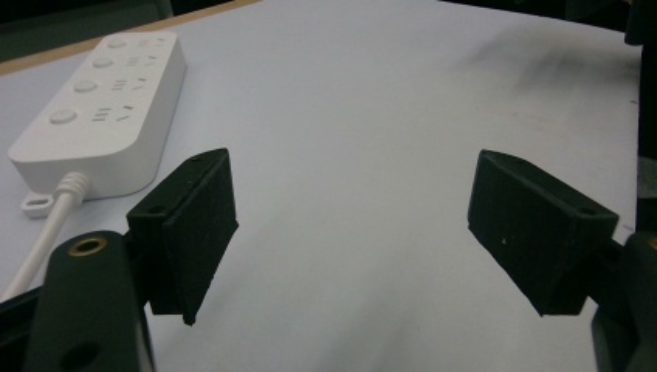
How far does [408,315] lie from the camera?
0.15 m

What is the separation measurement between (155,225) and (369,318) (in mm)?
106

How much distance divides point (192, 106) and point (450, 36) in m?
0.33

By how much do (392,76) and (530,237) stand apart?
0.916 feet

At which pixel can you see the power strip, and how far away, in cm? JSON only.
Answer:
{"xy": [99, 109], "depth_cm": 21.8}

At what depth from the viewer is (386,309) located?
0.15 metres

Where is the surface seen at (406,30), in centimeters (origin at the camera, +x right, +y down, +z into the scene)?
(10.2, -20.5, 44.0)

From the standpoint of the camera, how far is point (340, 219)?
0.628 ft

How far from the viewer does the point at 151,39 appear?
311 millimetres

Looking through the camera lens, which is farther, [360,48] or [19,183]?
[360,48]

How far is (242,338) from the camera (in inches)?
5.52

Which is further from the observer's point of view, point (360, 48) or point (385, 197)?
point (360, 48)

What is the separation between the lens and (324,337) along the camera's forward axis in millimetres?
141

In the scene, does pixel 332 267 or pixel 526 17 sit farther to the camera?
pixel 526 17

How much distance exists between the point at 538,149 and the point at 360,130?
0.13m

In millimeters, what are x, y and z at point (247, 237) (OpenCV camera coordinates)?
(-44, 28, 180)

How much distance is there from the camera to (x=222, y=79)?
1.058 feet

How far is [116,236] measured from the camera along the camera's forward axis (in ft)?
0.24
